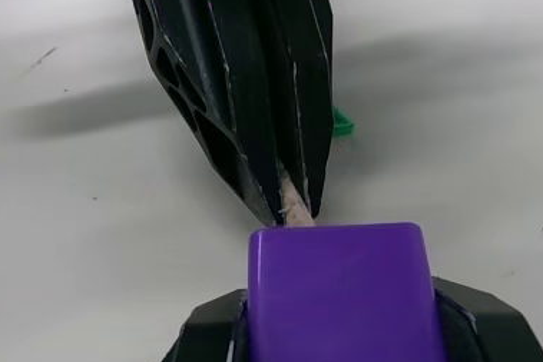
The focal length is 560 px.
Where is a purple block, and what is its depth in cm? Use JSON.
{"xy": [347, 348], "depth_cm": 8.0}
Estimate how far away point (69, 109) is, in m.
0.163
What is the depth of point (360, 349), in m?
0.080
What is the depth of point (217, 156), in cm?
11.8
